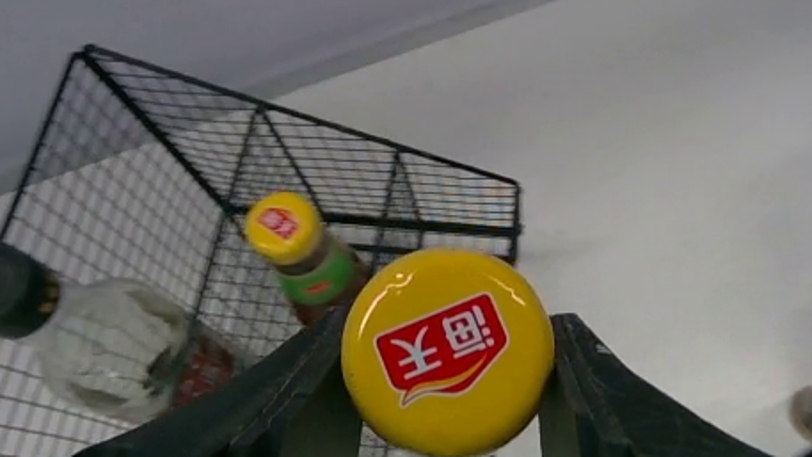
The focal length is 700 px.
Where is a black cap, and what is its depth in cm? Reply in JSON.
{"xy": [4, 292], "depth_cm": 24.6}
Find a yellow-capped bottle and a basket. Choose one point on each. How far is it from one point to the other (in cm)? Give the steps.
Yellow-capped bottle: pixel (324, 274), depth ~ 35.0 cm
Basket: pixel (150, 212), depth ~ 57.7 cm
Gap in the image plane ~ 20.0 cm
Depth gap = 57.7 - 35.0 = 22.7 cm
Straight-line distance = sqrt(gap in the image plane**2 + depth gap**2) = sqrt(20.0**2 + 22.7**2) = 30.3 cm
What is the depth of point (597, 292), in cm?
52.6
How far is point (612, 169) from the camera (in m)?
0.566
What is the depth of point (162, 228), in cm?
56.9
